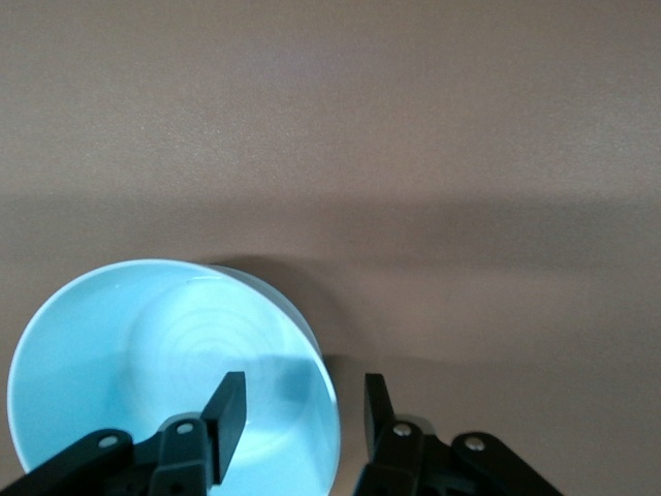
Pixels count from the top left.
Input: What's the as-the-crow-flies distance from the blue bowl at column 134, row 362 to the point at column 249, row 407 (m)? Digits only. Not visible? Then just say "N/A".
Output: 0.055
